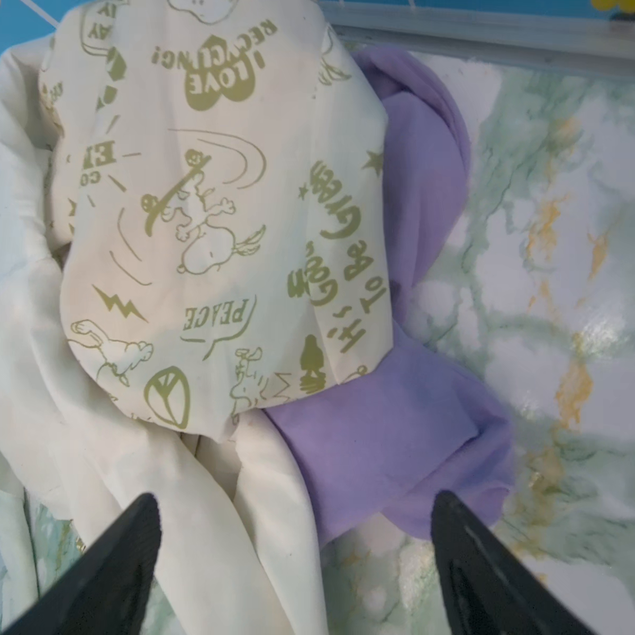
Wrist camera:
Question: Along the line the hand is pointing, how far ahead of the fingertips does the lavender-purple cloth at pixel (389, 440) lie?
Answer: about 2.0 inches

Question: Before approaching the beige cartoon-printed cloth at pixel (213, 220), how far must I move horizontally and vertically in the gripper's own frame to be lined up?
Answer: 1.4 inches to the left, then 1.7 inches up

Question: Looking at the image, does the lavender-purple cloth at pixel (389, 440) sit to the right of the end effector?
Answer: yep

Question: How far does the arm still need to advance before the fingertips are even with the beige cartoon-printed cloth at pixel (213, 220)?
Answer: about 4.6 inches

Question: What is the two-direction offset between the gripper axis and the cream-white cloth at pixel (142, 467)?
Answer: 3.2 inches to the left, then 3.0 inches down

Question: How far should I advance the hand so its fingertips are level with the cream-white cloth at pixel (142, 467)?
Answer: about 3.0 inches

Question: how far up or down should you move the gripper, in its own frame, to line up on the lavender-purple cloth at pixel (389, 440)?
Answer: 1.2 inches down

